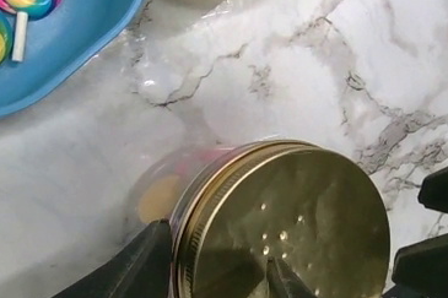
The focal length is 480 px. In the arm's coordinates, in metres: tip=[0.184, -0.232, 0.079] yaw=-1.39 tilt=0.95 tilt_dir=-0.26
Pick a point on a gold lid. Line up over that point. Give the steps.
Gold lid: pixel (291, 202)
Where the gripper would land: (215, 270)
Gap right in the image ≈ 0.025 m
Gap up in the image ≈ 0.021 m
Image right, in the arm's axes = (cos(yaw), sin(yaw)) = (cos(-1.39), sin(-1.39)) = (0.180, -0.984)
Image up, in the arm's axes = (-sin(yaw), cos(yaw)) = (0.984, 0.180)
Move = gap right × image right + gap up × image up = 0.025 × (0.180, -0.984) + 0.021 × (0.984, 0.180) = (0.025, -0.021) m
Goal = tip + move = (0.184, -0.232) + (0.025, -0.021) = (0.209, -0.253) m
Distance to move = √(0.025² + (-0.021)²) = 0.033 m
Lined up before the move (within 0.02 m)? 0.033 ≥ 0.02, so no
